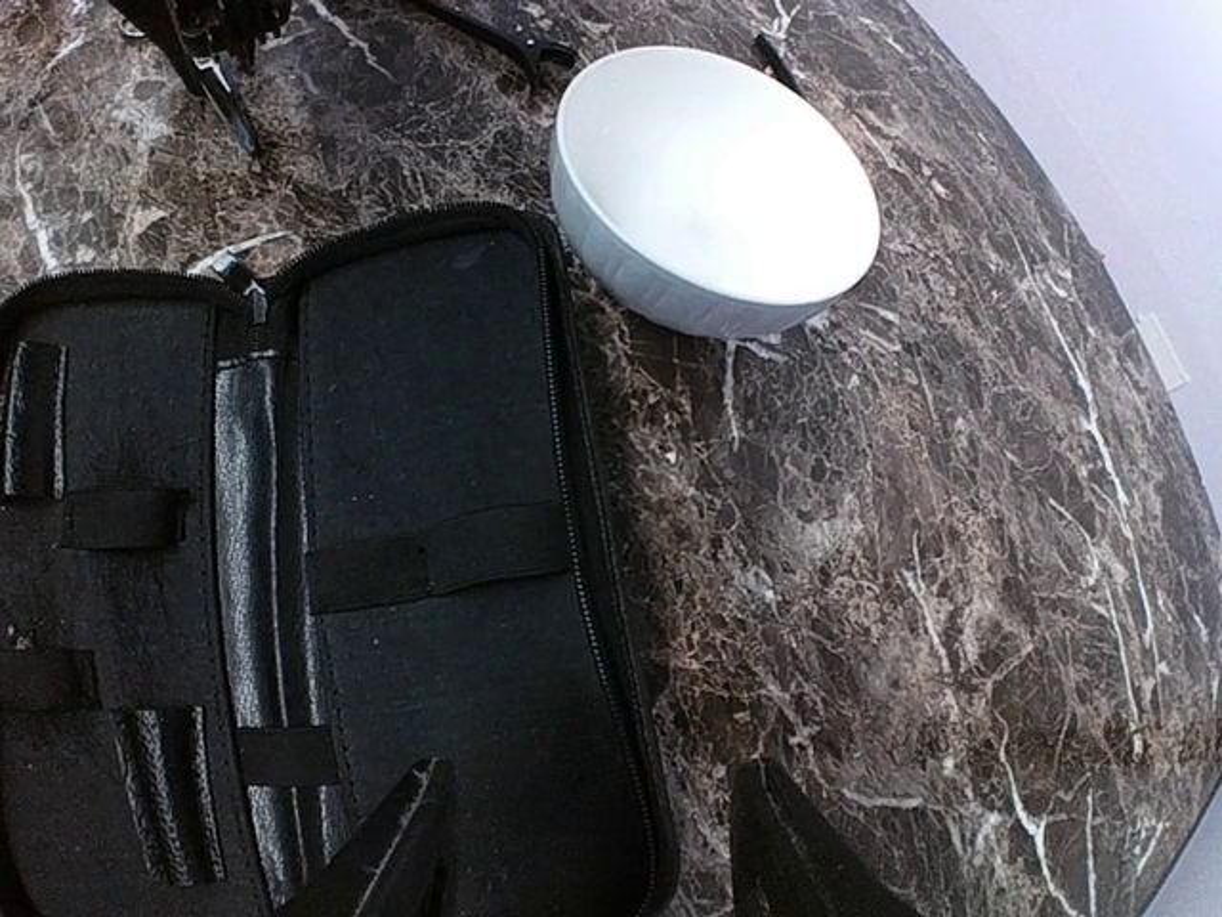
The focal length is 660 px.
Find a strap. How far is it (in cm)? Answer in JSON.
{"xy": [506, 543], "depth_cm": 17.3}
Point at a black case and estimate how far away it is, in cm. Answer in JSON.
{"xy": [319, 673], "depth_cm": 16.7}
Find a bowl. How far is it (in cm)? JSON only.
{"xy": [711, 195], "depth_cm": 24.7}
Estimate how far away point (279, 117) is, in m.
0.23
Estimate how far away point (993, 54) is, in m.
0.41
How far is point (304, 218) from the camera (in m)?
0.22
